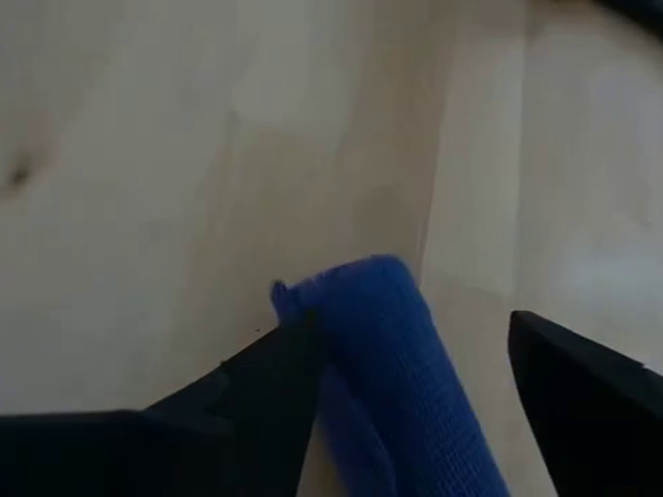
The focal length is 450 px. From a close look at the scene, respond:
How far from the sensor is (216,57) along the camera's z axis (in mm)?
177

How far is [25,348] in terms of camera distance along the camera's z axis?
0.13 m

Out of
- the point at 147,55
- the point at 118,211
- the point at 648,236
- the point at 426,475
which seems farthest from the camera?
the point at 648,236

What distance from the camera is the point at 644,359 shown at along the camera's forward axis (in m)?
0.19

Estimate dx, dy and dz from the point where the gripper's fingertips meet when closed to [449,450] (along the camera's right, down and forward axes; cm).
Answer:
(1.0, 3.4, 0.7)

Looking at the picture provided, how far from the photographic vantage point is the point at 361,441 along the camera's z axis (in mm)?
120

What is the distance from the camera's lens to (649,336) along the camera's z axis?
0.627 ft

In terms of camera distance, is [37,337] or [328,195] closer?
[37,337]

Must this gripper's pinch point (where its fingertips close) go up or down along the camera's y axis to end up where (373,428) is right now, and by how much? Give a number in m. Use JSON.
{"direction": "down", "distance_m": 0.029}

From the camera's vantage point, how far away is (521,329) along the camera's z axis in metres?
0.09

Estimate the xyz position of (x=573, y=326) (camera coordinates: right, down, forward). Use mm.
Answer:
(104, 33, 181)

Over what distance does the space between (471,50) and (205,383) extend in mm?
215

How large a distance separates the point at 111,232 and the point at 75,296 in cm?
2.1

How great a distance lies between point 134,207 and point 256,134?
0.165 feet

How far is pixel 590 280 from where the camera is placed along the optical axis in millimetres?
192

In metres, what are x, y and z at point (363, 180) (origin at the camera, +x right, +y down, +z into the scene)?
(0.013, -0.027, 0.176)

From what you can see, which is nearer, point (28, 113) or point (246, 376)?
point (246, 376)

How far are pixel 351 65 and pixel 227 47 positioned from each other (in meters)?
0.05

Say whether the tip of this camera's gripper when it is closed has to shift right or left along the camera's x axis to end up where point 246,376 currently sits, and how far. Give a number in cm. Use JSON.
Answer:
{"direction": "left", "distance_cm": 3.4}

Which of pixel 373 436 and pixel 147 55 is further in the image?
pixel 147 55

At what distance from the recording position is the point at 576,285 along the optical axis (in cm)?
18.9

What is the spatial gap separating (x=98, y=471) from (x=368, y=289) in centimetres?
9.0

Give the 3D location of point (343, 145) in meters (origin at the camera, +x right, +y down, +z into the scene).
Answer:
(0.005, -0.041, 0.179)

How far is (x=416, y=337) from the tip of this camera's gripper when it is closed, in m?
0.01

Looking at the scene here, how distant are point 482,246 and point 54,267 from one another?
150mm

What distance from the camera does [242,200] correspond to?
15.9 centimetres

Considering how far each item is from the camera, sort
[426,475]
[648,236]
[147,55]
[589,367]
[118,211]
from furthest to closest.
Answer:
[648,236] > [147,55] > [118,211] > [426,475] > [589,367]
